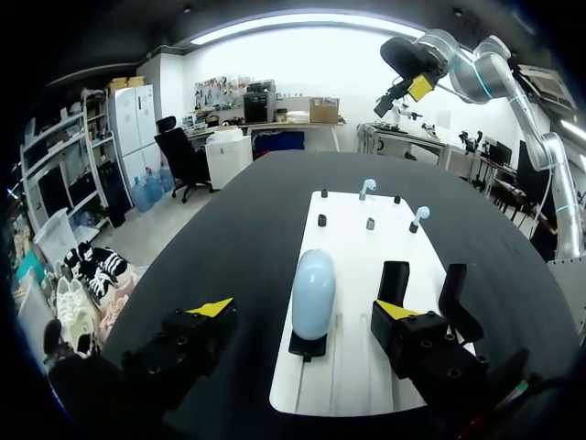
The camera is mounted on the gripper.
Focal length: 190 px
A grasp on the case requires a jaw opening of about 0.9 in.
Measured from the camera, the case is 3.8 in away.
